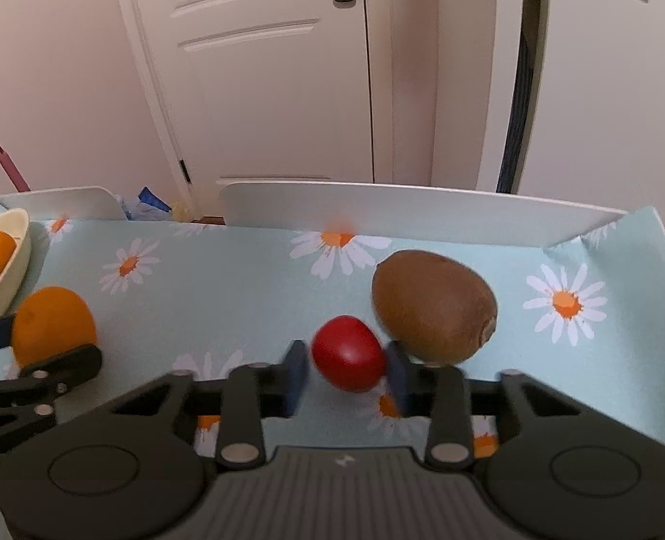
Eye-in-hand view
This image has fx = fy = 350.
lens-to-red tomato at (x=347, y=354) distance: 14.3 centimetres.
direct distance the red tomato at (x=347, y=354)–the kiwi at (x=433, y=306): 4.2 centimetres.
depth at pixel (x=313, y=366): 16.6 centimetres.
far object the kiwi at (x=433, y=306) vs pixel (x=301, y=108): Pixel (x=301, y=108).
pixel (x=377, y=435) camera distance: 14.1 centimetres.
straight-line distance pixel (x=527, y=241) to pixel (x=377, y=435): 14.4 centimetres.
camera-to-pixel (x=421, y=122) distance: 99.4 centimetres.
